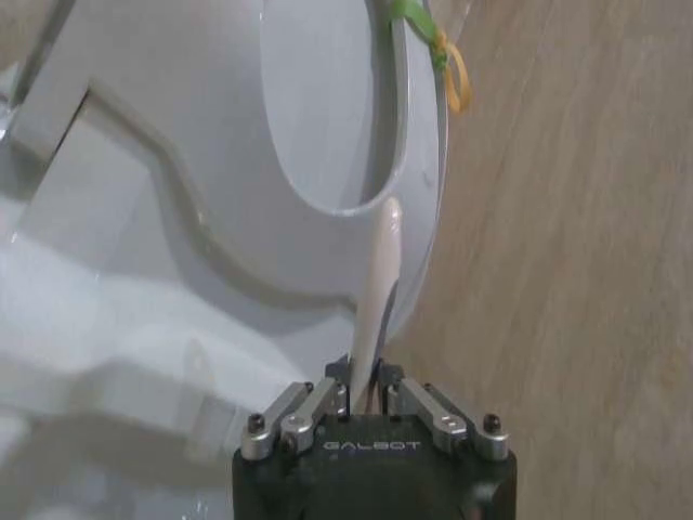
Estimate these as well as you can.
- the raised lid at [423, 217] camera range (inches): 18
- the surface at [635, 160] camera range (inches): 25
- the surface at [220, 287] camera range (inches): 14
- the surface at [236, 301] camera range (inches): 14
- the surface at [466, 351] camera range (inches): 28
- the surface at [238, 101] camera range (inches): 11
